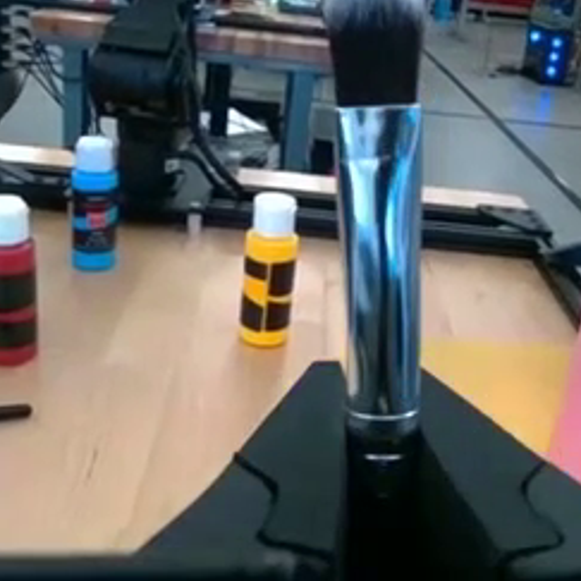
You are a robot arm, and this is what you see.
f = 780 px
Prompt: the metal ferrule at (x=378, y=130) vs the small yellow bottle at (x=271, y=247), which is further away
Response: The small yellow bottle is deeper.

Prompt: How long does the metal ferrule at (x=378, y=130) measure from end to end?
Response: Looks like 3.5 centimeters.

